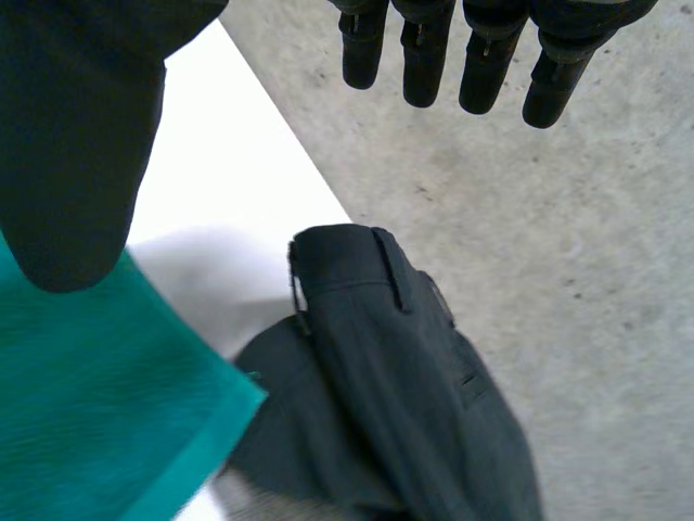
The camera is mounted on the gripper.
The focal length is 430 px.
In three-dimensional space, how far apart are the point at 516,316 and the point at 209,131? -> 46.3 cm
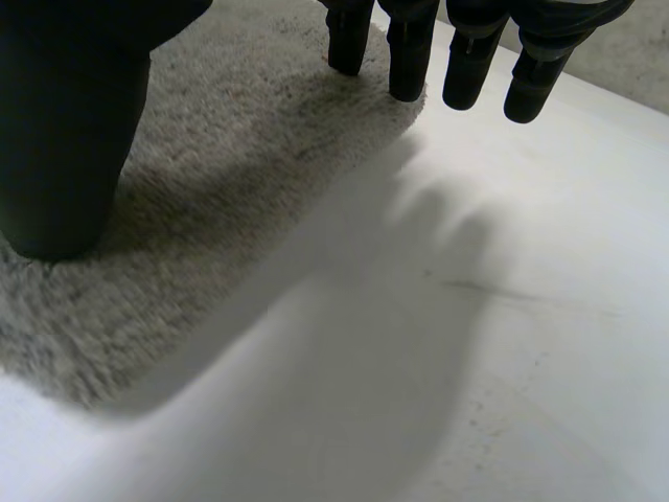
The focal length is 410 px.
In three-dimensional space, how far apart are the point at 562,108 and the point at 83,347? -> 44.2 cm
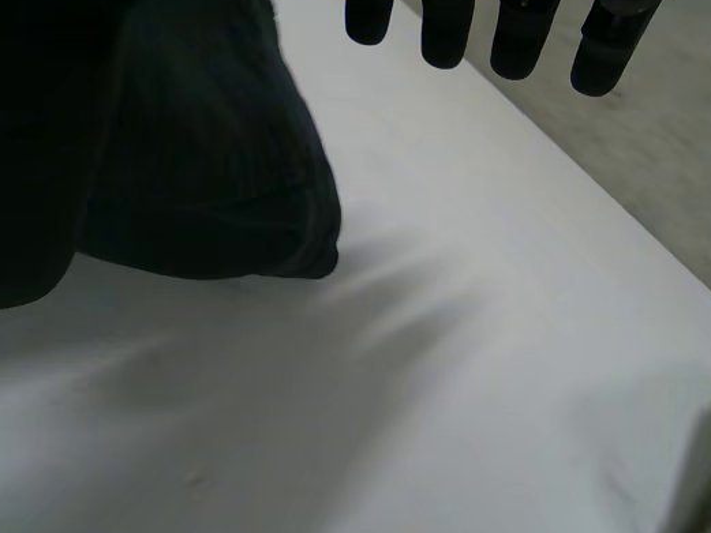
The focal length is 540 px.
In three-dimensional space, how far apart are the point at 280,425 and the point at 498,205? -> 27.1 cm
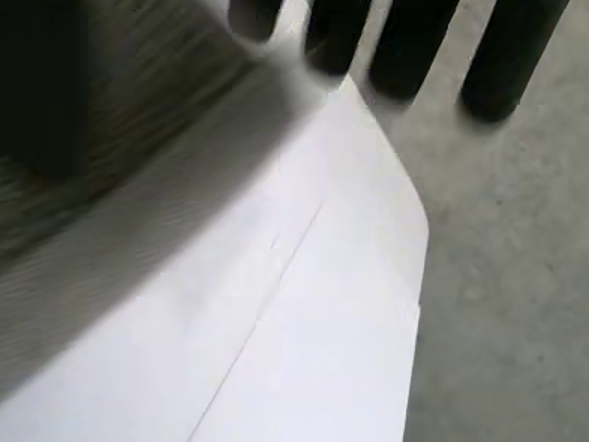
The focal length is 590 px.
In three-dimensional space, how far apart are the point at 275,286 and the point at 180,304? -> 7.3 cm
